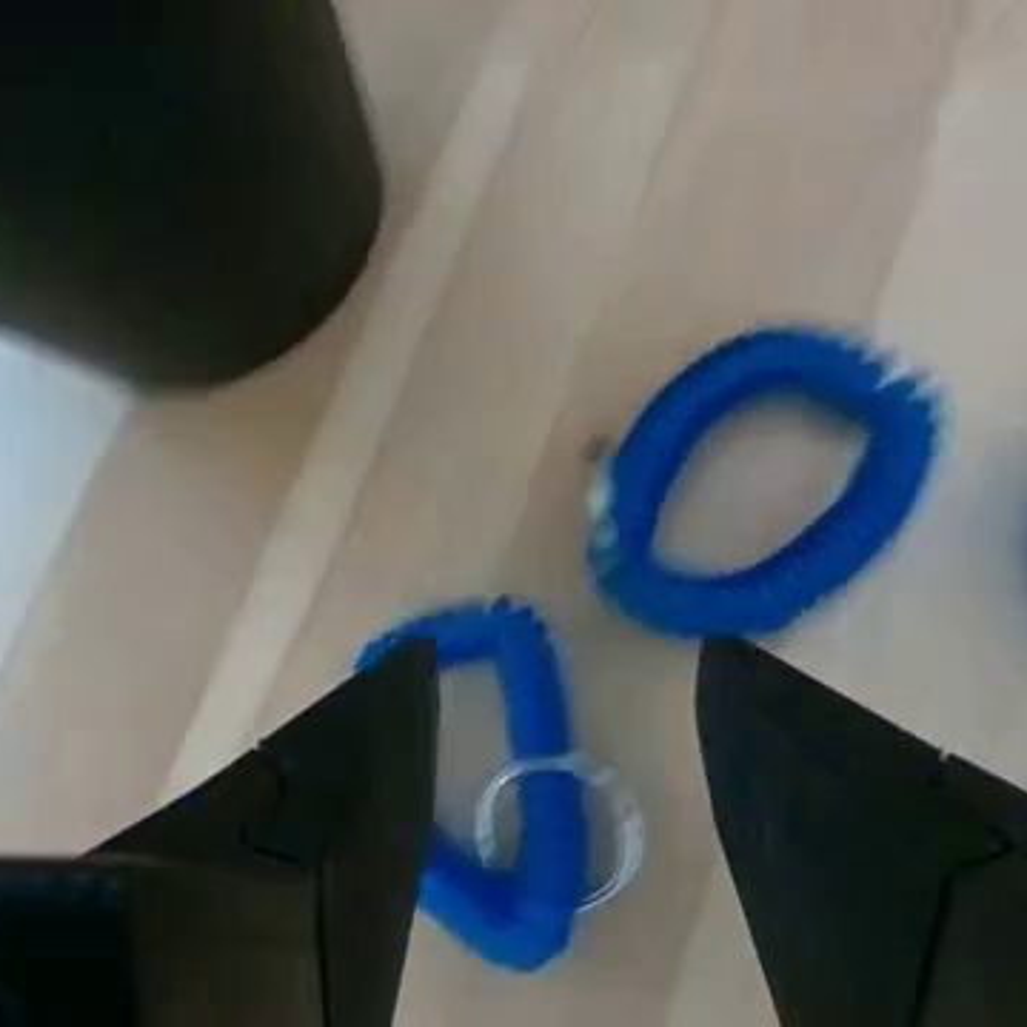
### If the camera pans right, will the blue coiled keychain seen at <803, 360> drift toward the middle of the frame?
Yes

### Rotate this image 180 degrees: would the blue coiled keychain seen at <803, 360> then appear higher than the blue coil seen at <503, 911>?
No

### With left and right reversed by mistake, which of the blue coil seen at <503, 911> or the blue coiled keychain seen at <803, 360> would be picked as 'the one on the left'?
The blue coiled keychain

